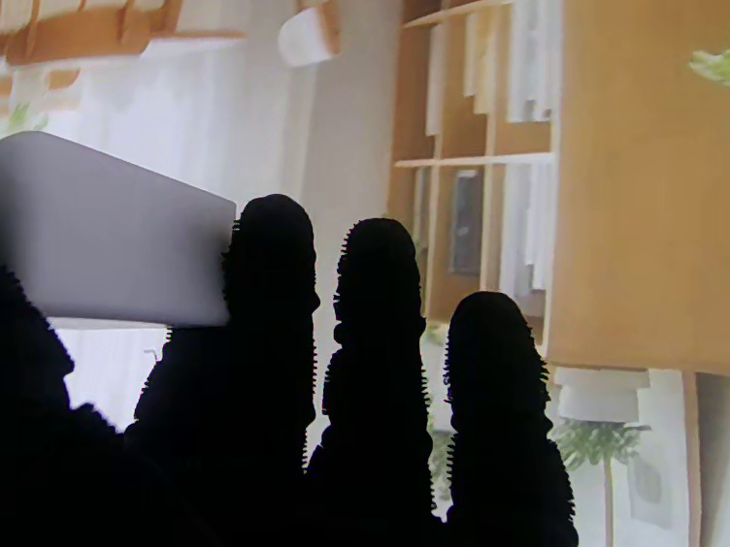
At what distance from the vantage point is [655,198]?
392mm

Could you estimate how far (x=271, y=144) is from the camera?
1.385 ft

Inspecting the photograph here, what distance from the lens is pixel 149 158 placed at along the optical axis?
0.433m

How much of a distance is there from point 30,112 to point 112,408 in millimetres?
297

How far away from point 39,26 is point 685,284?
58.9cm

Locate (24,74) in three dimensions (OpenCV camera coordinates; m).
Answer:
(-0.336, -0.199, 0.463)

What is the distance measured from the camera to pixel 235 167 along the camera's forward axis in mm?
423

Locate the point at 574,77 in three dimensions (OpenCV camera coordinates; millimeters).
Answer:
(142, -138, 403)

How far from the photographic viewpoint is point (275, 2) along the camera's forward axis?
1.432ft

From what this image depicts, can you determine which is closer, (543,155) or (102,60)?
(543,155)

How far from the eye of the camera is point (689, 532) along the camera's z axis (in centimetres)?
41.0

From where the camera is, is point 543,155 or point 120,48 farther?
point 120,48

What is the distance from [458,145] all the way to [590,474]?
0.242 metres

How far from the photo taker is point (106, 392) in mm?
418

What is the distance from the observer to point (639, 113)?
1.303 feet

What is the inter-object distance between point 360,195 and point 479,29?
0.150m

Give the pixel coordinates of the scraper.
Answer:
[100,231]
